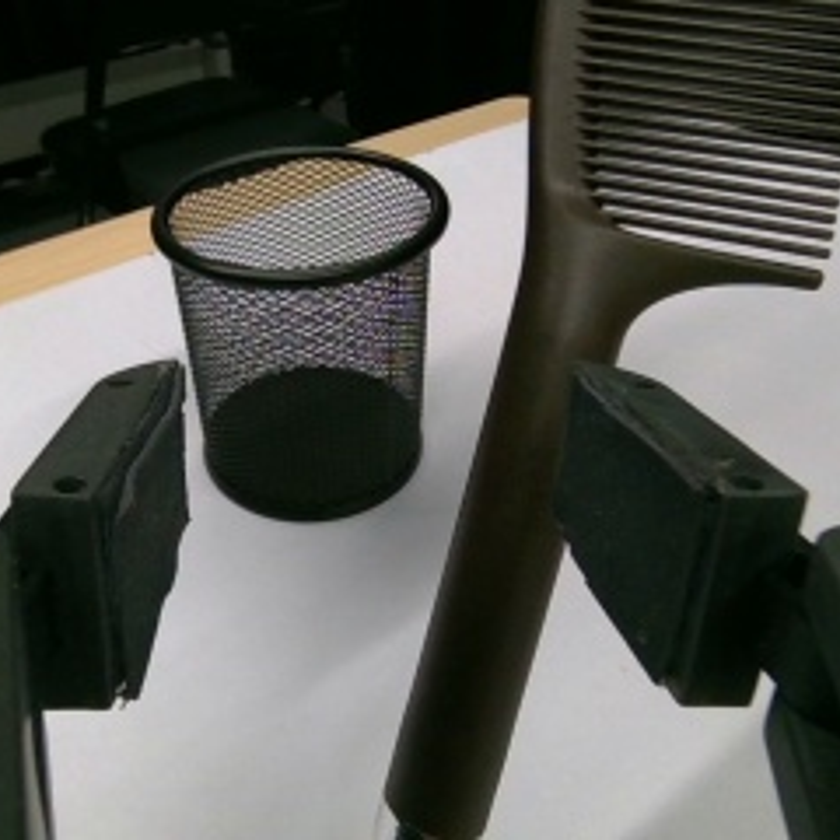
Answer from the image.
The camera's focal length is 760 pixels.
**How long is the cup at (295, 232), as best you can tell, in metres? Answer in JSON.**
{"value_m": 0.127}

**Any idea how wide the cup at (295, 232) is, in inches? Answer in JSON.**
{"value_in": 2.8}

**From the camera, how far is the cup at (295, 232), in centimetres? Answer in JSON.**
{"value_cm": 27.8}

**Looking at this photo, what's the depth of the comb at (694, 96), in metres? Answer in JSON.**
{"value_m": 0.123}

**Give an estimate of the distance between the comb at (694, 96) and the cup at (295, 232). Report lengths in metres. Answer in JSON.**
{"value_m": 0.171}

